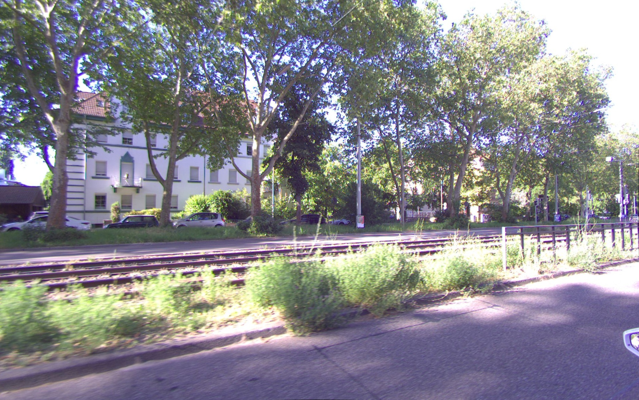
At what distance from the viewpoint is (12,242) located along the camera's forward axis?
14034 millimetres

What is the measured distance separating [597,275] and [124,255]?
12.5 meters

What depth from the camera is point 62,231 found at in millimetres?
15325

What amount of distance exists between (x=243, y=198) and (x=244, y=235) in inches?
846

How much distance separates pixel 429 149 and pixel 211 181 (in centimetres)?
2495

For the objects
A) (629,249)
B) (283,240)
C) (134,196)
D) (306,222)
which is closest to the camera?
(629,249)

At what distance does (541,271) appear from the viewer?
6.85m

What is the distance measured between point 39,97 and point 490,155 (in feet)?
144

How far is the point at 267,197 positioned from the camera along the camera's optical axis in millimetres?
43252

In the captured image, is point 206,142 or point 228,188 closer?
point 206,142

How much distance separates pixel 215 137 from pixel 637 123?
78.1 metres

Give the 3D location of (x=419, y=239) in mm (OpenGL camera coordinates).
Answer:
(4766, -1744, -16089)

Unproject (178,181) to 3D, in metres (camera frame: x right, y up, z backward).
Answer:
(-16.38, 2.32, -37.35)

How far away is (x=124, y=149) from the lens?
114 feet

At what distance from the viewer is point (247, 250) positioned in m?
11.5

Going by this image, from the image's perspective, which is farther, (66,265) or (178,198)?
(178,198)

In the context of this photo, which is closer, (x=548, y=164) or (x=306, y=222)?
(x=306, y=222)

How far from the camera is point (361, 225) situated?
80.0 ft

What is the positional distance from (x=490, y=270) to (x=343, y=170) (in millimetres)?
39125

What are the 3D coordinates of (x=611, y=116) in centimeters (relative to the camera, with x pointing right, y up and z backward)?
(5687, 1612, -6445)

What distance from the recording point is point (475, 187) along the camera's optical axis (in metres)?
62.7

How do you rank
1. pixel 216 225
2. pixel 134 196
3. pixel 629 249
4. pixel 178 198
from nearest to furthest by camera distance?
pixel 629 249, pixel 216 225, pixel 134 196, pixel 178 198

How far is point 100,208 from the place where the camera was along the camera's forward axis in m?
33.4
